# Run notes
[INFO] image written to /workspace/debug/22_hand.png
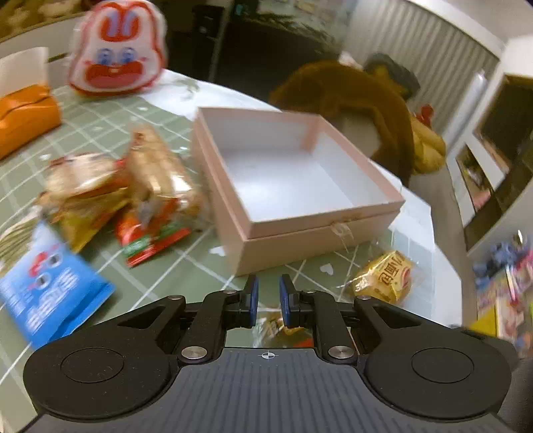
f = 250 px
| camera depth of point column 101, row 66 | 32.1 centimeters. |
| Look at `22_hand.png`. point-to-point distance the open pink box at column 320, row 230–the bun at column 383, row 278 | 7.6 centimeters. |
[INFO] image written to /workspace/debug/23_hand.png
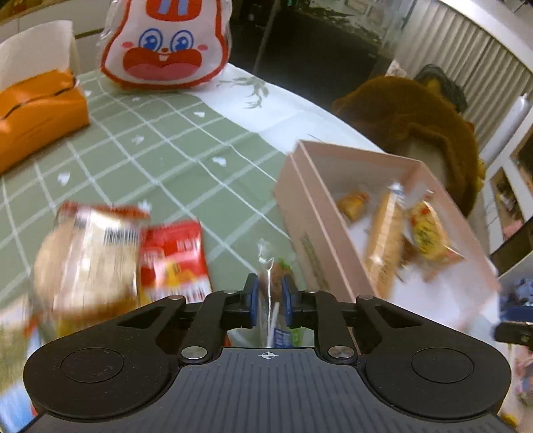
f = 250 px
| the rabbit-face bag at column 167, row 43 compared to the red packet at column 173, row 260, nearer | The red packet. |
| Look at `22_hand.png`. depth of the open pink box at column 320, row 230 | 21.5 centimeters. |
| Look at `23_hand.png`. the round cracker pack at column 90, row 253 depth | 12.0 centimeters. |
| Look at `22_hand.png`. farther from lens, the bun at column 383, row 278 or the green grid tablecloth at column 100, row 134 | The green grid tablecloth. |
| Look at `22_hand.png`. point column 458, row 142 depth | 306.6 centimeters. |
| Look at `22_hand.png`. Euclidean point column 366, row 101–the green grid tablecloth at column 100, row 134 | 68.8 centimeters. |
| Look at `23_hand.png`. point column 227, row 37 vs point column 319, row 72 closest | Point column 227, row 37. |
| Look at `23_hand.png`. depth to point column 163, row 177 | 22.8 centimeters. |
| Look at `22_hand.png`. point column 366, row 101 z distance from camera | 64.6 centimeters. |
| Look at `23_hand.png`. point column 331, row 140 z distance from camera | 35.4 centimeters. |
